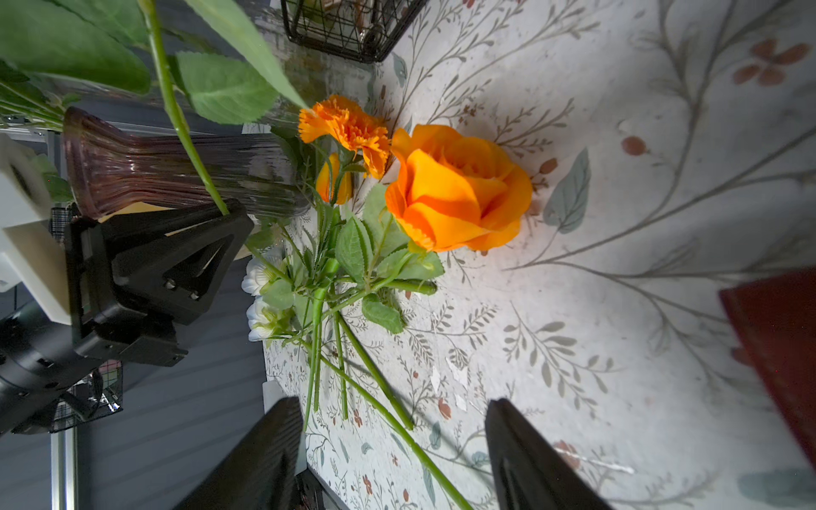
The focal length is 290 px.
Compared with the orange tulip @ x=327, y=177, the jaws are further to the right in the image.
the depth move for the orange rose @ x=460, y=195 to reach the orange tulip @ x=327, y=177, relative to the camera, is farther
Looking at the orange rose @ x=460, y=195, you'd find the gripper off to the left in this shot.
